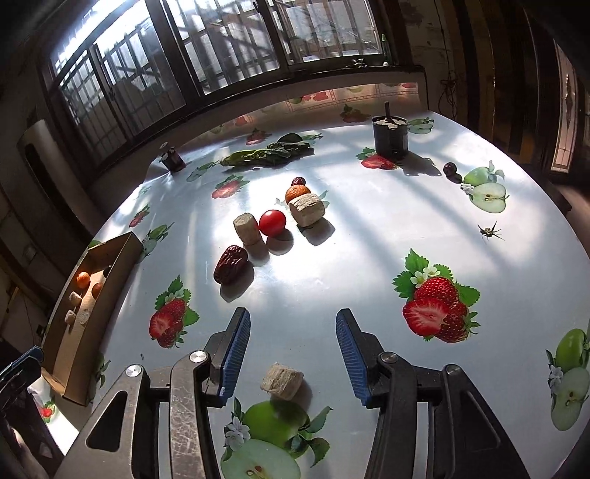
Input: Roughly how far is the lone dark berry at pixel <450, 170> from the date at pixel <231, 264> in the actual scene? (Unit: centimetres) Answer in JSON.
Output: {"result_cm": 31.3}
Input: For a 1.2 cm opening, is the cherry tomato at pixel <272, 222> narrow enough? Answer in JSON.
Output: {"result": false}
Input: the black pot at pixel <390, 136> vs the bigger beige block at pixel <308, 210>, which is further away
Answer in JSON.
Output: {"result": "black pot"}
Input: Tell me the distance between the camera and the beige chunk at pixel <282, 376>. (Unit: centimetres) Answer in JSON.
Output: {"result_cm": 13.5}
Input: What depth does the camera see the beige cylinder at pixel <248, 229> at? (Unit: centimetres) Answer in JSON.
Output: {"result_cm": 24.6}
